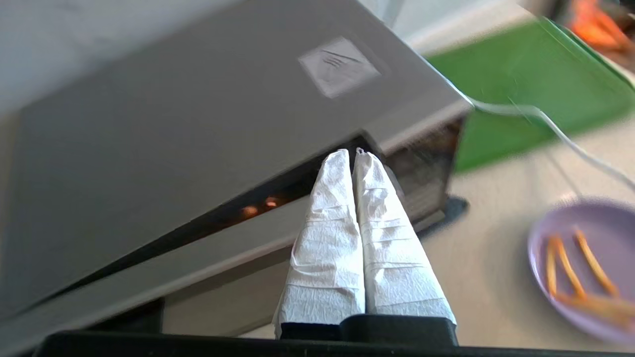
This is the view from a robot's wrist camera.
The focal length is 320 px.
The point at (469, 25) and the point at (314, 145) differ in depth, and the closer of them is the point at (314, 145).
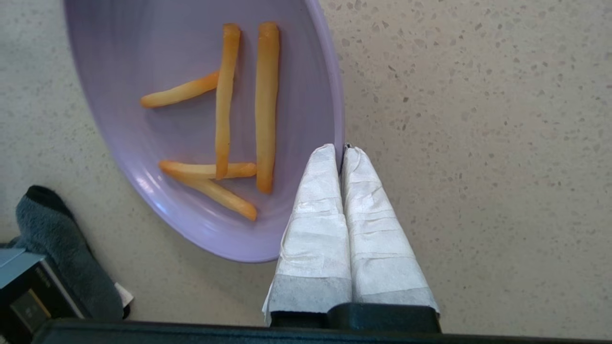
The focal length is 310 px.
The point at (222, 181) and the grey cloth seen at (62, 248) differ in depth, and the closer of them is the point at (222, 181).
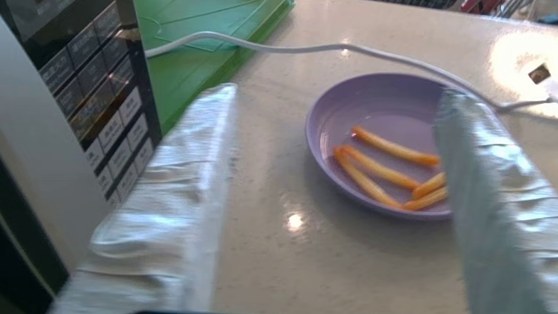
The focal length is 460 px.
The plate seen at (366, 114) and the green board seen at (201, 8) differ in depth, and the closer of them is the plate.
